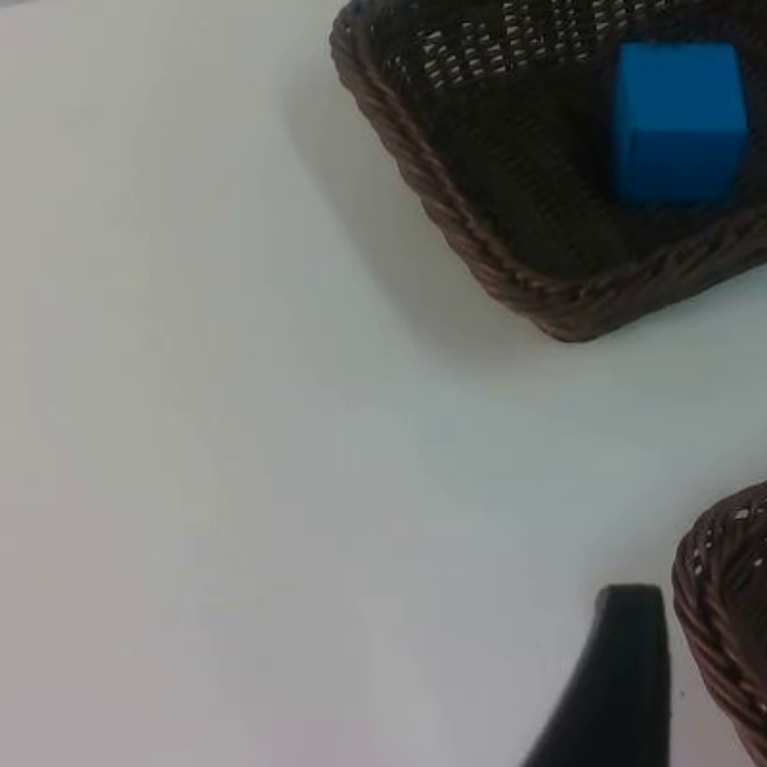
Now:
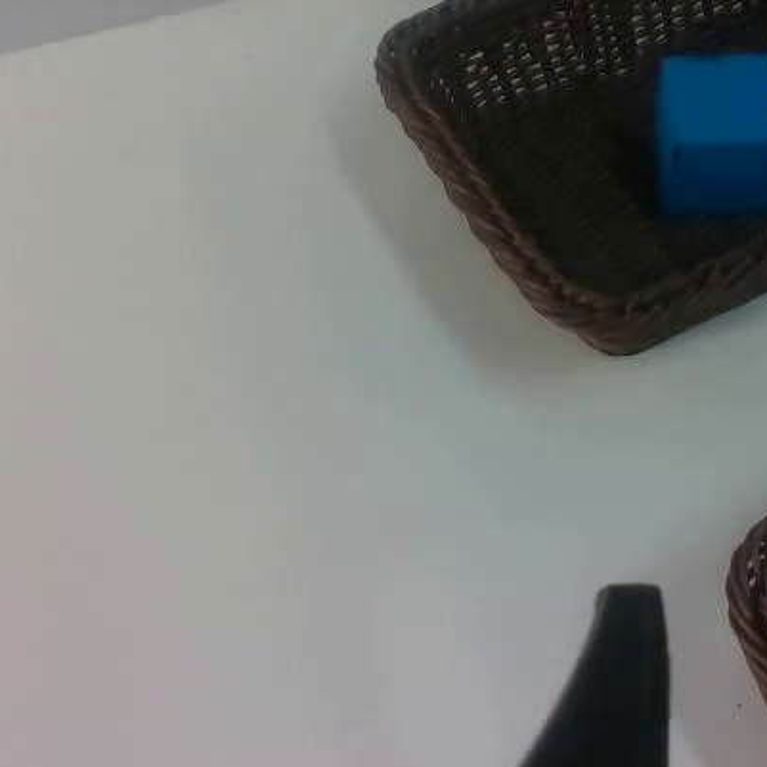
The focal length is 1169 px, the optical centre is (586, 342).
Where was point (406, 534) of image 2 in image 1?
[351, 517]
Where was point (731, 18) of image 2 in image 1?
[692, 7]
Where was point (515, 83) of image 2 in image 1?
[473, 64]
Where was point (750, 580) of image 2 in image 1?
[696, 568]
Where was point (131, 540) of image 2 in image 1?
[67, 517]
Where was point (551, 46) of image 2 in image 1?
[511, 28]
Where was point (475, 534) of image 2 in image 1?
[421, 518]
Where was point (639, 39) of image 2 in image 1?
[600, 24]
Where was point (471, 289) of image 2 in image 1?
[424, 271]
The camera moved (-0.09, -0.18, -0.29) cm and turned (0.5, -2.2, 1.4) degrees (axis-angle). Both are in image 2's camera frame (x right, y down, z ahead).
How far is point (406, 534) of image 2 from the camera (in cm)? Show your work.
In image 1: (351, 517)
Lens distortion: small
With the camera's turn undone = (351, 517) rotated by (-0.5, 2.2, -1.4) degrees = (402, 531)
Shift in x = 402 − 406 = -4 px, too small to triangulate
Estimated depth ≈ 45.9 cm
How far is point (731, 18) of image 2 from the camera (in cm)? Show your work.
In image 1: (692, 7)
Lens distortion: small
With the camera's turn undone = (692, 7) rotated by (-0.5, 2.2, -1.4) degrees = (729, 14)
Shift in y = 14 − 18 = -4 px, too small to triangulate
Estimated depth ≈ 60.3 cm
